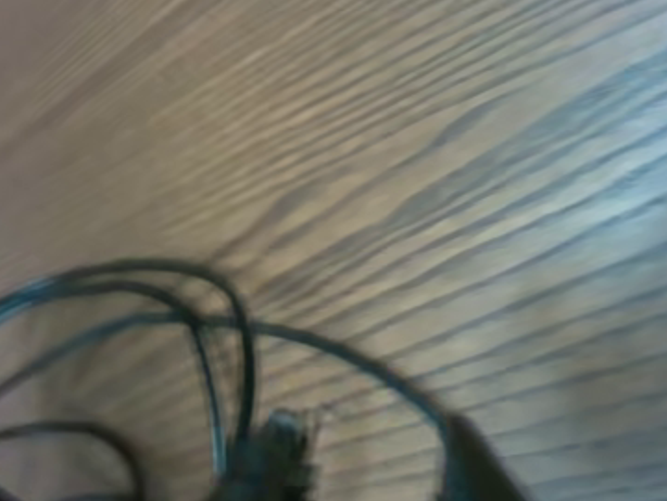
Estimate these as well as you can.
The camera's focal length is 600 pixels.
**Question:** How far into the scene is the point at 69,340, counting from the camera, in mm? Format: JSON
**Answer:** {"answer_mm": 301}

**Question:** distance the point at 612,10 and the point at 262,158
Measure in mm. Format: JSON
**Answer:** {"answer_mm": 128}

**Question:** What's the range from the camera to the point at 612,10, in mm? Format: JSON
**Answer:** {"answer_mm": 151}

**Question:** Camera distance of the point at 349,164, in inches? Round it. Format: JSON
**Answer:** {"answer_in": 8}

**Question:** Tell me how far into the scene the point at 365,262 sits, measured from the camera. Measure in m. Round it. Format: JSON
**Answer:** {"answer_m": 0.20}

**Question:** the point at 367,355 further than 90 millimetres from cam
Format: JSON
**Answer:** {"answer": true}

